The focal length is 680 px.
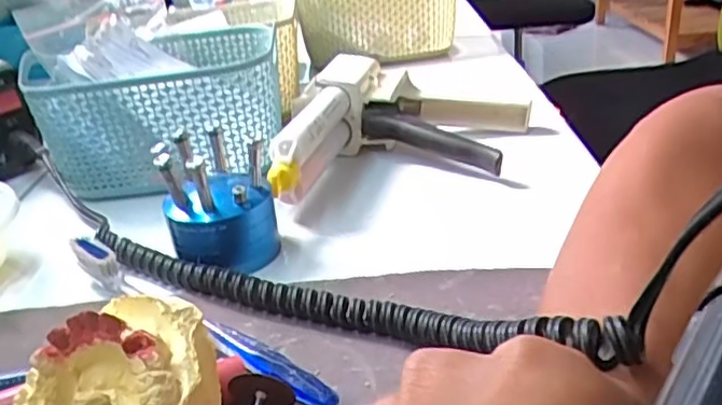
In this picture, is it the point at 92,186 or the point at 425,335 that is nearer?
the point at 425,335

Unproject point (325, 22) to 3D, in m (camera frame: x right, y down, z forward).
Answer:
(-0.033, -0.170, 0.646)

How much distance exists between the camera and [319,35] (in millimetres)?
674

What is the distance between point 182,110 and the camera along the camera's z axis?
1.400 ft

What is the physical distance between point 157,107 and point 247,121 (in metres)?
0.056

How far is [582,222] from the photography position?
27.7 centimetres

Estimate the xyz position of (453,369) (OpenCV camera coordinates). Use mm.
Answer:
(19, 34, 139)

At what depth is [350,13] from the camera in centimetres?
73.9

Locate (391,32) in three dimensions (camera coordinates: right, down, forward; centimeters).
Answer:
(3.0, -16.7, 67.5)

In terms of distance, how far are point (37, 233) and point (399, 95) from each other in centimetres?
27.1

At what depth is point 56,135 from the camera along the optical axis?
433 millimetres

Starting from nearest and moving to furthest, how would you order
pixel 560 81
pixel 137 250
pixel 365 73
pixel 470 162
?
pixel 137 250 → pixel 470 162 → pixel 365 73 → pixel 560 81

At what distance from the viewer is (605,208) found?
0.929 feet

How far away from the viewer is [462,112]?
1.595ft

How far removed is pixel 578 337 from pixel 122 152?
33.1 cm

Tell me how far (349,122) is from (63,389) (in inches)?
12.21

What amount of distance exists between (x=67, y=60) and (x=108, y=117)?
43 mm

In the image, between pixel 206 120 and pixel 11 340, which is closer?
pixel 11 340

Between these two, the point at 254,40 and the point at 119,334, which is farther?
the point at 254,40

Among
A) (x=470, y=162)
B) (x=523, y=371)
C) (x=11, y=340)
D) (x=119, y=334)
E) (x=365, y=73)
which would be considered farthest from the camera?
(x=365, y=73)

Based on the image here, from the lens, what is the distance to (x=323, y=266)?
0.365 metres

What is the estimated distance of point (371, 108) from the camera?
1.526 feet

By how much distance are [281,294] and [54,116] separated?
0.700 ft
